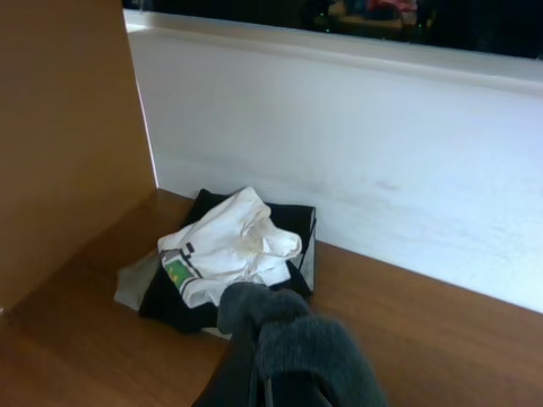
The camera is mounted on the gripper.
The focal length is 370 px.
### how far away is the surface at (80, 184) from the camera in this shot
690 mm

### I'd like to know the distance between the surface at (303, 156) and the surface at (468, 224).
299 mm

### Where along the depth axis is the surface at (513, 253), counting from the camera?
601 mm

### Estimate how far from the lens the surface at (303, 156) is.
670 mm

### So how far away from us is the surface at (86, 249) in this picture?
728 mm

